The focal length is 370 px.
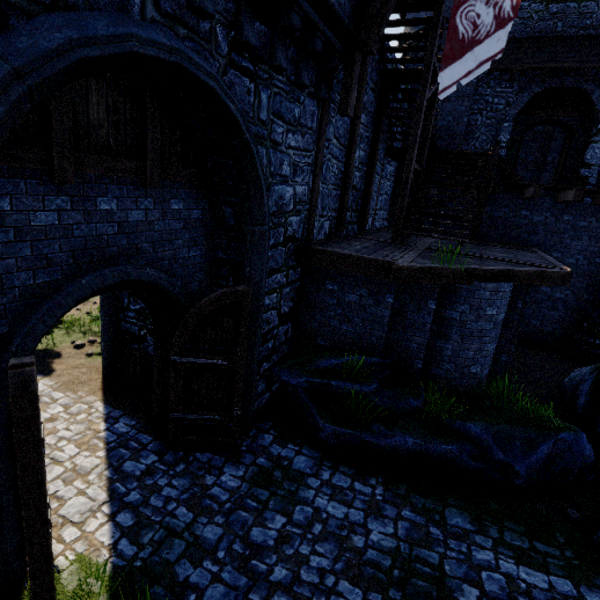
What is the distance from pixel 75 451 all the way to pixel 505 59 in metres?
18.9

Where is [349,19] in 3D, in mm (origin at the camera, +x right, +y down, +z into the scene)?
(974, -5621, 7352)

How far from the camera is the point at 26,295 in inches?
167

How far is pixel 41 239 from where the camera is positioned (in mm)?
4242

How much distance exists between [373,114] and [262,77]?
707 centimetres

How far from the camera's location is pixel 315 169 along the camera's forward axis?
8.58 metres

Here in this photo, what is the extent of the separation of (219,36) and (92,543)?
290 inches

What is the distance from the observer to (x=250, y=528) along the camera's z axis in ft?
19.6

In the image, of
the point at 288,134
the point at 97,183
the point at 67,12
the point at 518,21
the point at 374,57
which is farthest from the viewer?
the point at 518,21

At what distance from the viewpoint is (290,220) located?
807 cm

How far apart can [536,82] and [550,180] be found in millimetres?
6752

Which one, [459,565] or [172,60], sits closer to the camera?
[172,60]

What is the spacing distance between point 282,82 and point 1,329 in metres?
5.72

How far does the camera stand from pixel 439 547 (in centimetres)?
569

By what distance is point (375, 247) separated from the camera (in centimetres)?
996

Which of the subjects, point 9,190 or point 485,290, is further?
point 485,290

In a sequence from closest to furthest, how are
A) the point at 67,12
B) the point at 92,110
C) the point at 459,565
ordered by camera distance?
the point at 67,12 → the point at 92,110 → the point at 459,565

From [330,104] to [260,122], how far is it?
322 centimetres

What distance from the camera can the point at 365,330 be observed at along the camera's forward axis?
908cm

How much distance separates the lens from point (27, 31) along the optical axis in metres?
2.75

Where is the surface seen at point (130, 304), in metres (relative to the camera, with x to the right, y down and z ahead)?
(-4.07, 0.09, 8.74)

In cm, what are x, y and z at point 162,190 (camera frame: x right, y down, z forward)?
(-219, -175, 579)

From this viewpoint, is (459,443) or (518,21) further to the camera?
(518,21)
